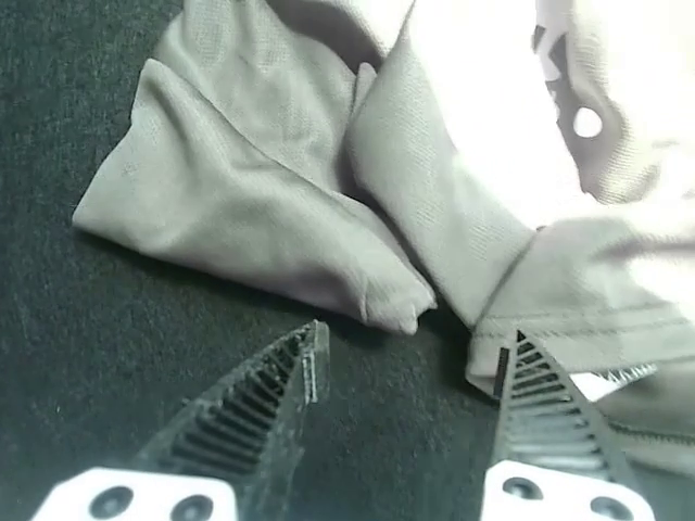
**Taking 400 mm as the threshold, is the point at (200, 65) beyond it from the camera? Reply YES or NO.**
NO

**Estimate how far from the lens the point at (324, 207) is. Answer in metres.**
0.174

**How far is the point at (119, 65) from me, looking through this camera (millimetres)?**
210

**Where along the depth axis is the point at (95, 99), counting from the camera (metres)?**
0.210

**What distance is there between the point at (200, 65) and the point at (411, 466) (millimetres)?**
184

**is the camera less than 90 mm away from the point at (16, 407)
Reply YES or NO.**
NO

